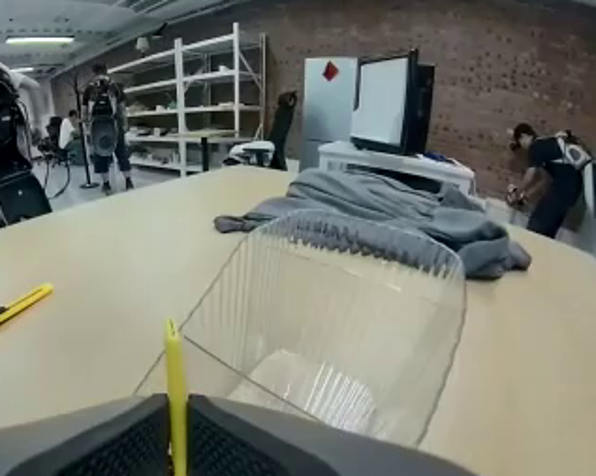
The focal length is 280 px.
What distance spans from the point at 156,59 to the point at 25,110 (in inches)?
141.85

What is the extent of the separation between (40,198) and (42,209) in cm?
6.4

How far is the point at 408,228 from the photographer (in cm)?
45.0

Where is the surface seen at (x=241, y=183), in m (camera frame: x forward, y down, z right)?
(0.686, -0.134, -0.131)

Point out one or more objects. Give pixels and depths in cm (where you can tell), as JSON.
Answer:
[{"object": "box", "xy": [343, 318]}, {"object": "grey cloth", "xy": [378, 213], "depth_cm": 51.2}, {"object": "yellow utility knife", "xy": [173, 420]}]

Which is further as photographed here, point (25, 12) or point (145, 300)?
point (25, 12)

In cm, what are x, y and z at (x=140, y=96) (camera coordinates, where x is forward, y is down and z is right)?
(440.9, -269.6, -267.7)

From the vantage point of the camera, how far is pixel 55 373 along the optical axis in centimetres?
14.3

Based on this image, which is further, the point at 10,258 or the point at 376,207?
the point at 376,207

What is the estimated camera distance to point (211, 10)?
11.941 ft

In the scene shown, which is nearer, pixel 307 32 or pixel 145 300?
pixel 145 300

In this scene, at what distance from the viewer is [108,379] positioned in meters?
0.156

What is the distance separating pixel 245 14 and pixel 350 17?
147.1 cm

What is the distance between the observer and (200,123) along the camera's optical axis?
414.1 cm

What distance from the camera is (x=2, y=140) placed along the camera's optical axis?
804 millimetres

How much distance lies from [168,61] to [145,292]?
196.18 inches

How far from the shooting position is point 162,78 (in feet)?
13.490

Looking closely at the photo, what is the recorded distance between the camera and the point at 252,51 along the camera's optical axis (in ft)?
11.881
